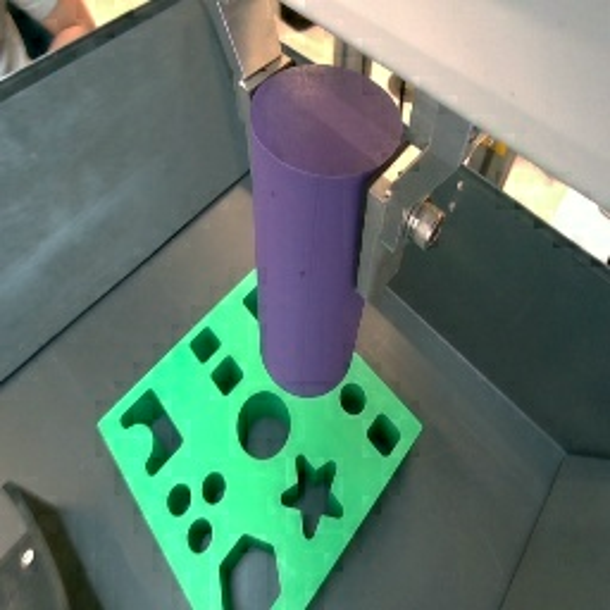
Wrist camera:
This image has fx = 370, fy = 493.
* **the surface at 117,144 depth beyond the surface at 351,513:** 159 millimeters
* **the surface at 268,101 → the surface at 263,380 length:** 288 millimeters
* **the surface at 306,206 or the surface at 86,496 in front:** The surface at 306,206
